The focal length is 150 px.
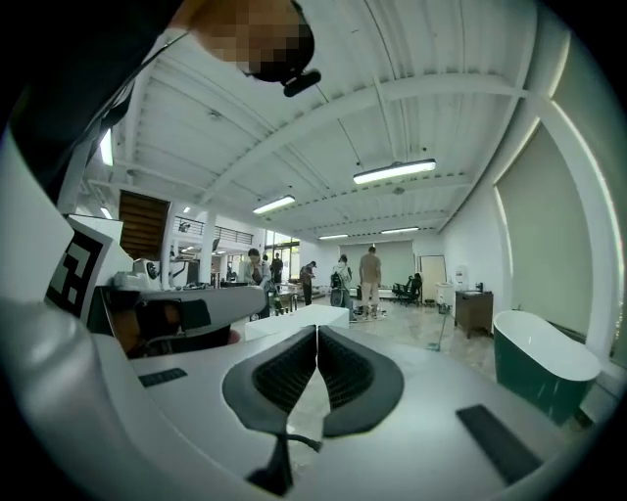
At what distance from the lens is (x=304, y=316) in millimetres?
2019

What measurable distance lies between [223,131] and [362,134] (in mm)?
1837

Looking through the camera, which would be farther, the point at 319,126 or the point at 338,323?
the point at 338,323

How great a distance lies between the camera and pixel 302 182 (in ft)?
9.035

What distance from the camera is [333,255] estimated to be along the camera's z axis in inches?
218.00

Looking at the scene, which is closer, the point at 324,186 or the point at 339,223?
the point at 324,186

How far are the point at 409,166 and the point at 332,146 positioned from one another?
1.100m

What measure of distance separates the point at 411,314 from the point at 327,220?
12.759 ft

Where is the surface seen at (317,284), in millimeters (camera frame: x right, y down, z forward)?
(41, 1207, 5633)

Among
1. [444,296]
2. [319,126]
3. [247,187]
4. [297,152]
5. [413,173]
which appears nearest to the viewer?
[319,126]

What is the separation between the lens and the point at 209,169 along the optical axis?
2.129 meters

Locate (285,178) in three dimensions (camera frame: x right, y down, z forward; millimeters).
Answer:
(-597, -1426, 2623)

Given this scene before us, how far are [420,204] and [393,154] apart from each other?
2.435 m

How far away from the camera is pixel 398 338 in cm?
229.8

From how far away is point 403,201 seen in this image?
3.268m

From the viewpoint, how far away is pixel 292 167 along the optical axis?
7.604 ft

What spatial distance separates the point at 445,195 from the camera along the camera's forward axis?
2.715 m

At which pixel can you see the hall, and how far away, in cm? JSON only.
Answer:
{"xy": [370, 278], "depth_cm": 352.5}
